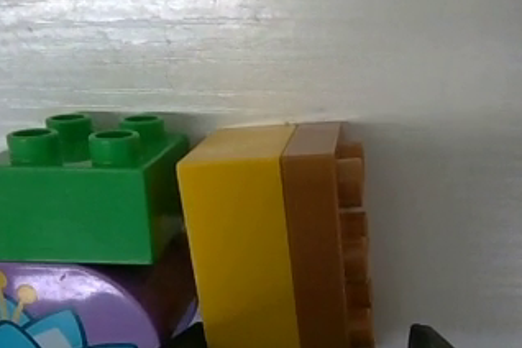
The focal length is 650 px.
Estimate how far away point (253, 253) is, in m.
0.119
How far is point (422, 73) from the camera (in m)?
0.137
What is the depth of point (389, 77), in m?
0.138
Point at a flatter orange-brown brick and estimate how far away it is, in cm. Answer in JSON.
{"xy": [324, 171], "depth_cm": 11.3}
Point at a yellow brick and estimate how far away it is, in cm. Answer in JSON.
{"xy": [232, 197], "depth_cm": 11.6}
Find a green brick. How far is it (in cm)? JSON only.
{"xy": [76, 192], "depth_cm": 11.8}
